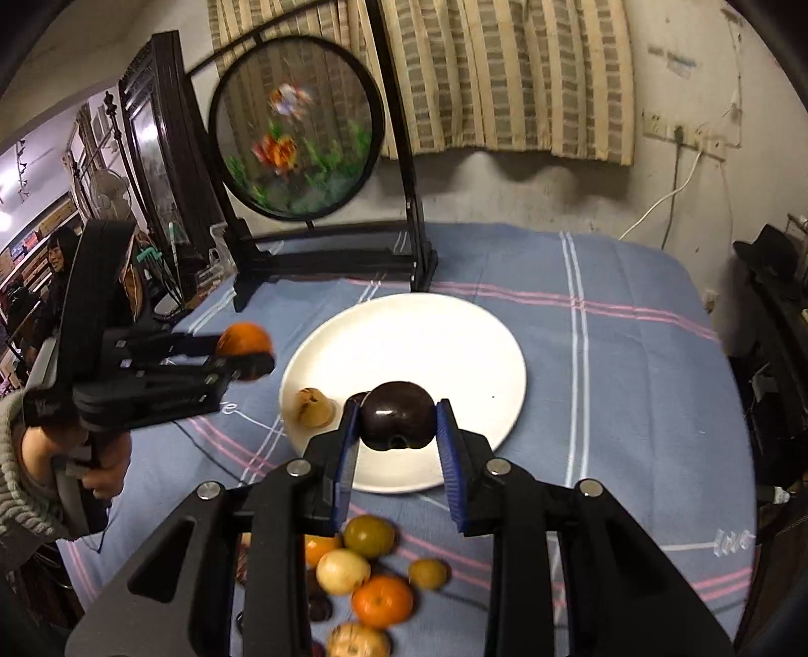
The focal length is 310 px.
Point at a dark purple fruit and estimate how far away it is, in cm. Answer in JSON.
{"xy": [399, 418], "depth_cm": 11.1}
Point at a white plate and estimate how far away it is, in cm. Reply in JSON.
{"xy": [447, 345], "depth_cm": 35.9}
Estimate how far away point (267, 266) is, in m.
0.543
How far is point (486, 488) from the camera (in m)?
0.072
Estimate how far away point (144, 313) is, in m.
1.480
